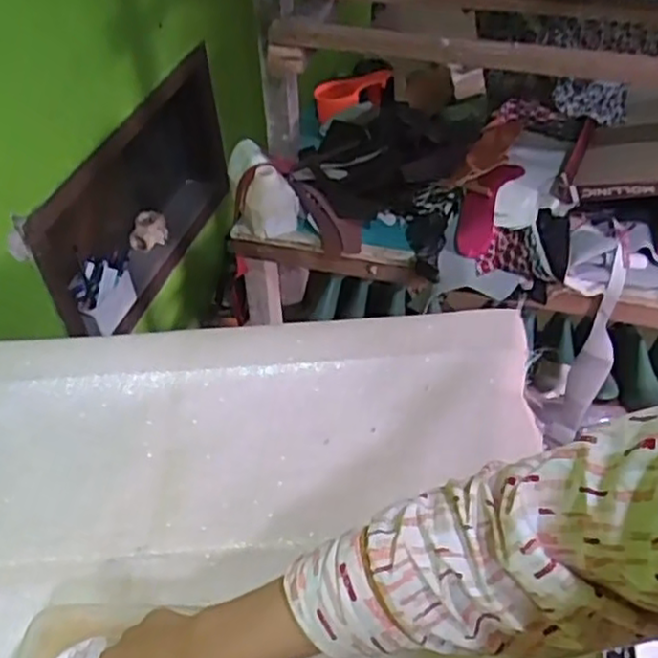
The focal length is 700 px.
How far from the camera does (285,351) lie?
70.8 centimetres

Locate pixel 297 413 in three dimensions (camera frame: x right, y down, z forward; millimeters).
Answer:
(-29, 80, 662)

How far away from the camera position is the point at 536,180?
1.003 metres

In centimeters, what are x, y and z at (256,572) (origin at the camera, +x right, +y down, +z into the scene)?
(-5.9, 19.8, 56.9)

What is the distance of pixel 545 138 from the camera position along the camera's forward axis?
1128mm

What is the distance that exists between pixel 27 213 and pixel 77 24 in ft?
1.165

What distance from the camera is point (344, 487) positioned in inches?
24.75

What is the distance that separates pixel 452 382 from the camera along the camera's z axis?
27.17 inches

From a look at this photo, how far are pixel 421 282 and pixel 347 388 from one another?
14.33 inches

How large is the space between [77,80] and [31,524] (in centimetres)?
94.0

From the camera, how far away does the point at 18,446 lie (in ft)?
2.153

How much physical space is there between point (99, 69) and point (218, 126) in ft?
1.566

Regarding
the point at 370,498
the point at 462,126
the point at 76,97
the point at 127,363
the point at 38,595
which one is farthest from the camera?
the point at 76,97

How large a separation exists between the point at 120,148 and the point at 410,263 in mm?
854

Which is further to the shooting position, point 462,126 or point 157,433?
point 462,126

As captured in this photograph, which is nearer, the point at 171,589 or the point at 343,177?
the point at 171,589

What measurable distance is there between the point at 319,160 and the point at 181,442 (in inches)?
24.94

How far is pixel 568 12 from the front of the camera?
1057 millimetres

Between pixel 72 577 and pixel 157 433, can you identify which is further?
pixel 157 433

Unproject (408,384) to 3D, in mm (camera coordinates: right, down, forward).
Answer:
(78, 55, 684)

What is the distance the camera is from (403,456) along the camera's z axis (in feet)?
2.141

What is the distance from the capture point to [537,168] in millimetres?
1032

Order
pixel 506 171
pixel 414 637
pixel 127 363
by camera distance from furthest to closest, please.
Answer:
pixel 506 171, pixel 127 363, pixel 414 637
